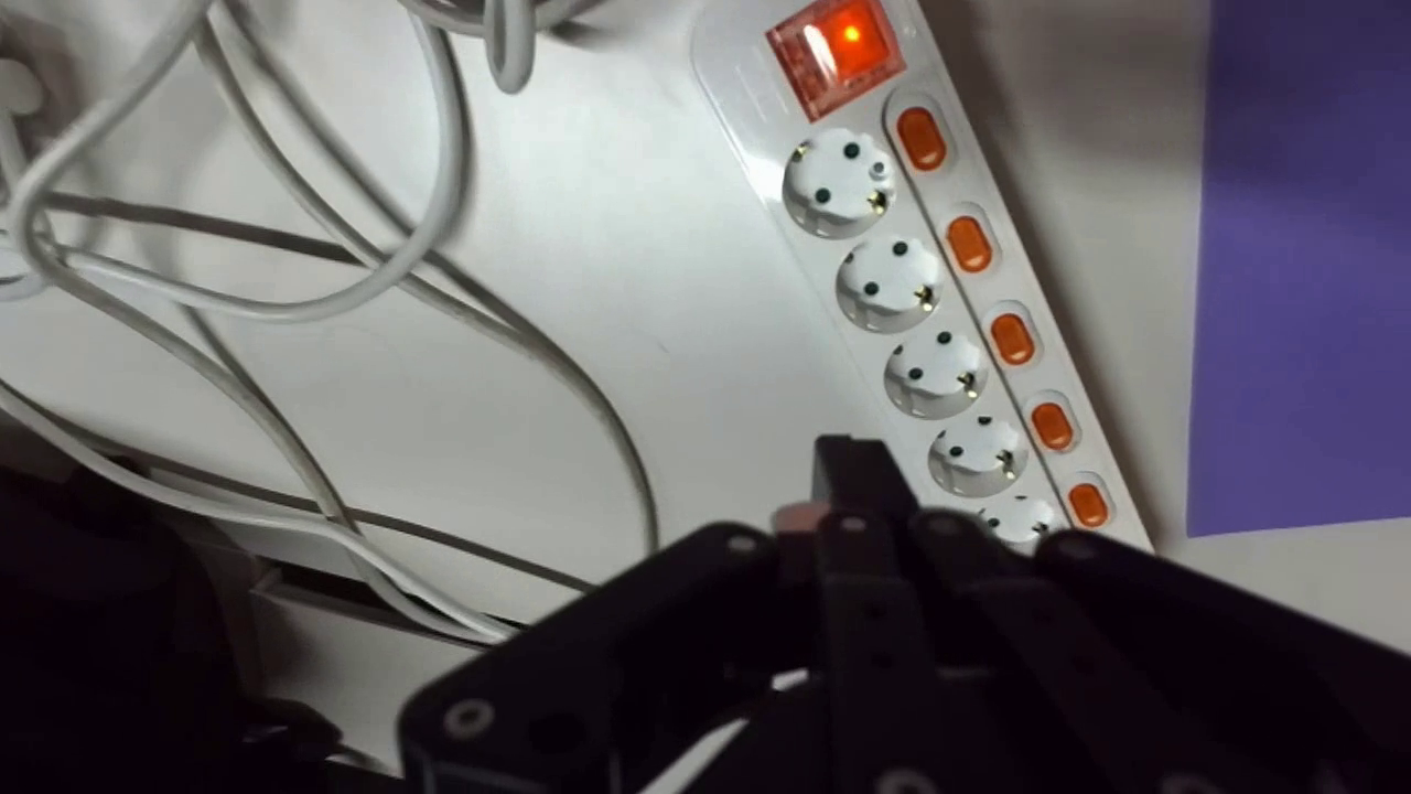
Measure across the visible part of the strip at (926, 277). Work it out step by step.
Physical size ≈ 7.3 cm
Opposite edges: (829, 319), (1018, 238)
Apparent size = √((1018 − 829)² + (319 − 238)²) = 206 px
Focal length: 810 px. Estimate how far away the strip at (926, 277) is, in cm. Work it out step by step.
Depth = focal length × physical size ÷ apparent size = 810 × 7.3 ÷ 206 = 28.7 cm
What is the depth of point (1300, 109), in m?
0.29
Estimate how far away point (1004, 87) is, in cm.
29.7
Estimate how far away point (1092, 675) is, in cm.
8.7
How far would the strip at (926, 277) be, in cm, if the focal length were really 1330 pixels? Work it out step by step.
Depth = focal length × physical size ÷ apparent size = 1330 × 7.3 ÷ 206 = 47.1 cm
